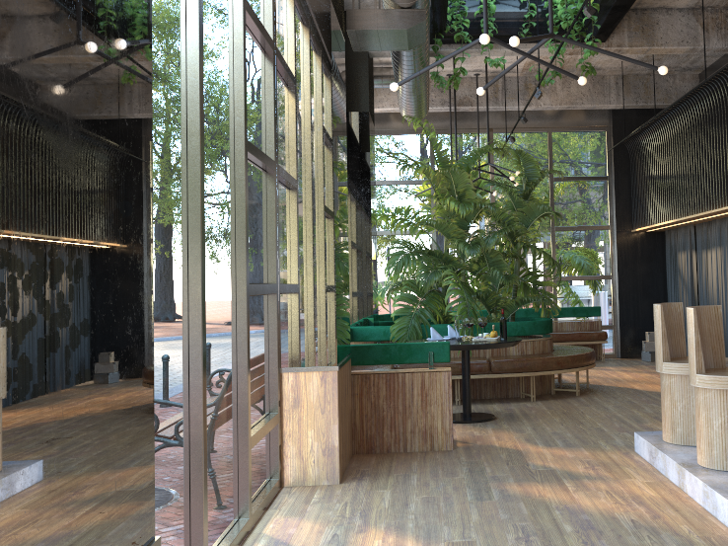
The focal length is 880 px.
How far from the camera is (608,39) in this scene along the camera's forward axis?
9.81 meters

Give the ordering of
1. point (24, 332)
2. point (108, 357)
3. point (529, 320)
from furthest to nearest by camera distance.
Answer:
1. point (529, 320)
2. point (108, 357)
3. point (24, 332)

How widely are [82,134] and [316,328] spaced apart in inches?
173

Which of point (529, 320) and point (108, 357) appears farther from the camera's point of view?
point (529, 320)

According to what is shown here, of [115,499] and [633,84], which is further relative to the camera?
[633,84]

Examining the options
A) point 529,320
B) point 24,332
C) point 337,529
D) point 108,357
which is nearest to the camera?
point 24,332

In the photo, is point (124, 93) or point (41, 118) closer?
point (41, 118)

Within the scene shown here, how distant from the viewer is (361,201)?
998cm

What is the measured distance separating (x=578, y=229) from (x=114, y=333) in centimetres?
1278

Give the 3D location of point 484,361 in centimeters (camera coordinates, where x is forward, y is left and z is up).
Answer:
(928, -128, -94)

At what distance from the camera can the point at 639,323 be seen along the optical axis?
1368cm

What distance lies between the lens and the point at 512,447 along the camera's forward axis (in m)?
6.88

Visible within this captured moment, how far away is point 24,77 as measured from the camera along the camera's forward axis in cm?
143

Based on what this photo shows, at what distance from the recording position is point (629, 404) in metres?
8.82

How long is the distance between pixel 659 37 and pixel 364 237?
4147 millimetres

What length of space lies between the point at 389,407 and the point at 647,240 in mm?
8168

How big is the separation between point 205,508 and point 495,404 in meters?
5.67

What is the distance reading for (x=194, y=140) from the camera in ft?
13.2

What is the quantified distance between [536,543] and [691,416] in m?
2.01

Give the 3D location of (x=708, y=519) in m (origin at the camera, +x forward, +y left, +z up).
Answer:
(4.58, -1.85, -1.33)

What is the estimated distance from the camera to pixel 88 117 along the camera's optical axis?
1682mm

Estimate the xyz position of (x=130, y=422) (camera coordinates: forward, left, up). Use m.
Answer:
(1.90, 0.47, -0.30)

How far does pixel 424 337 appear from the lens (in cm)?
980
